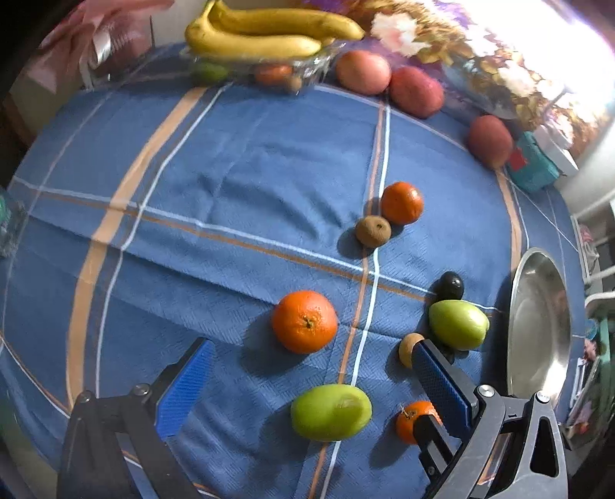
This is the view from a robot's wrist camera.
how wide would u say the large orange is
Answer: 3.9 centimetres
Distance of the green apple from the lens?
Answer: 11.8 centimetres
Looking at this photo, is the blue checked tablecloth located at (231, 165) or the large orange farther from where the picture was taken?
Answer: the blue checked tablecloth
